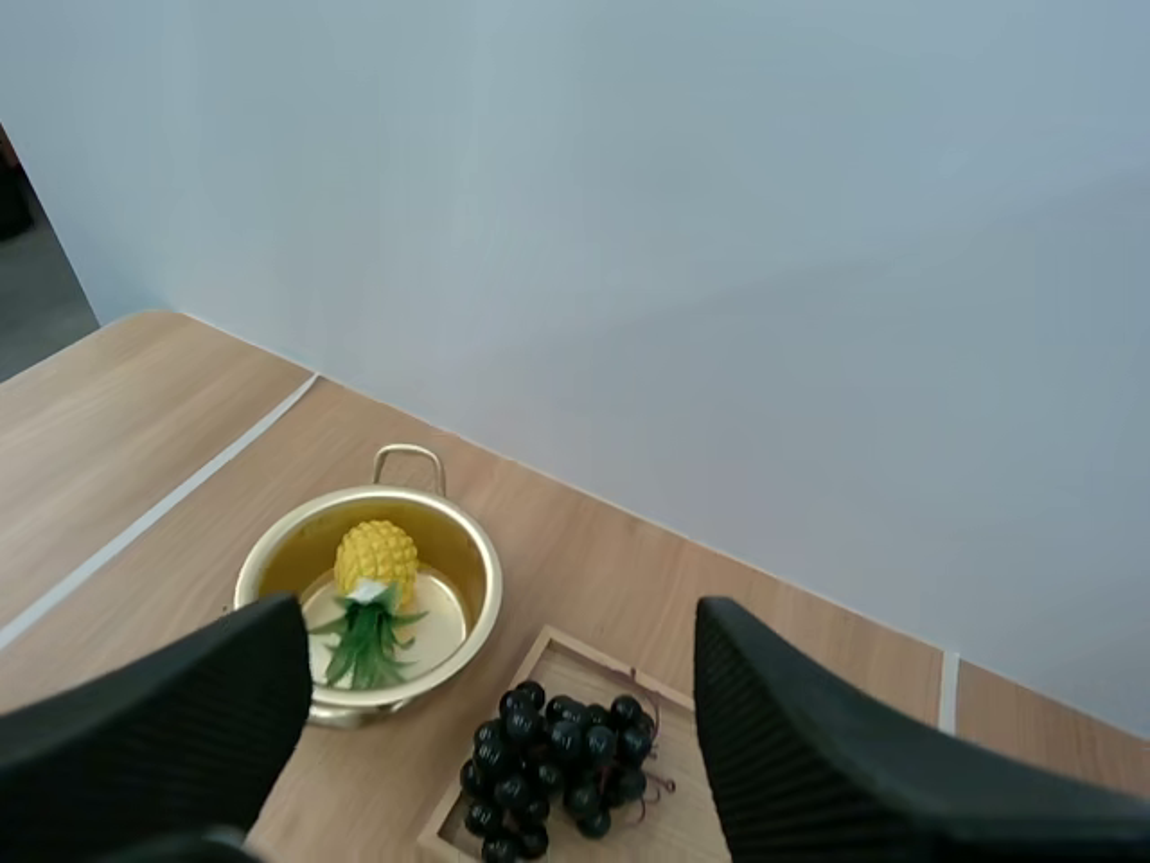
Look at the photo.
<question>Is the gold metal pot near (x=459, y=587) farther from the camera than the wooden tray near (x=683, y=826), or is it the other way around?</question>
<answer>The gold metal pot, by depth.</answer>
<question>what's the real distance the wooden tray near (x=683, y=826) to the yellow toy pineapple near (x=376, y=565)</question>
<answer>Straight line: 26 cm.</answer>
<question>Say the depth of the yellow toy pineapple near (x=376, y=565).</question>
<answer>The depth is 47 cm.</answer>
